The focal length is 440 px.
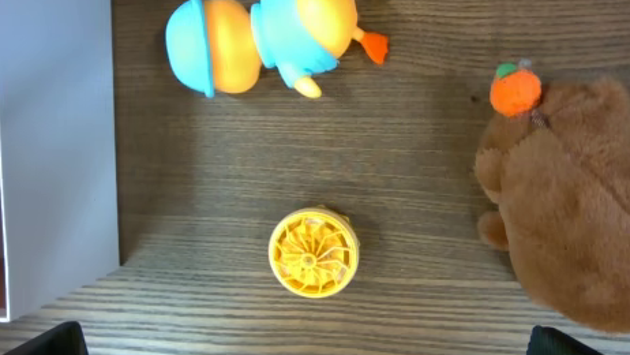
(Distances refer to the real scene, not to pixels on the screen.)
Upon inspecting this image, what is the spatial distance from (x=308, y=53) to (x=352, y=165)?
73 mm

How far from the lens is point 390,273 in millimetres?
268

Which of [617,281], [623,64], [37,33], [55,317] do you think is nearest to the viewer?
[617,281]

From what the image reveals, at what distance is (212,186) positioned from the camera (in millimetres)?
281

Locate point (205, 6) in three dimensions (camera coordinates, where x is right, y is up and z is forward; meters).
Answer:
(-0.057, 0.088, 0.228)

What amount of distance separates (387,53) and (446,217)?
0.332 ft

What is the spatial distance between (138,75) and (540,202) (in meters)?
0.241

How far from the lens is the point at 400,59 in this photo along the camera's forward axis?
0.256 meters

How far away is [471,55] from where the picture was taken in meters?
0.251

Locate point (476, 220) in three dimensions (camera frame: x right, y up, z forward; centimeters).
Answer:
(9.4, -2.5, 25.7)

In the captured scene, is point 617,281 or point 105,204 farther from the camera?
point 105,204

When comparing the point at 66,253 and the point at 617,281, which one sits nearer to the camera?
the point at 617,281

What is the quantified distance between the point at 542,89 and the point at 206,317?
0.237 metres

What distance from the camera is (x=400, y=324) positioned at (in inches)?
10.60

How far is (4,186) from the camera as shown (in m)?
0.199

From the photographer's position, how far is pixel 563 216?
0.584 ft

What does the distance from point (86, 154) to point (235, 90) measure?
9.6 centimetres

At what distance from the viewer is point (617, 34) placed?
0.782 ft

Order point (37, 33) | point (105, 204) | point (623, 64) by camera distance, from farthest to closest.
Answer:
point (105, 204) > point (623, 64) > point (37, 33)

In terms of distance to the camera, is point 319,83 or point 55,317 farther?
point 55,317

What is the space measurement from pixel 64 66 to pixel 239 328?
0.187 metres

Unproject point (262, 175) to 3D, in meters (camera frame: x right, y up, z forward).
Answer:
(-0.032, 0.001, 0.275)

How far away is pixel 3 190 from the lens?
0.199 meters
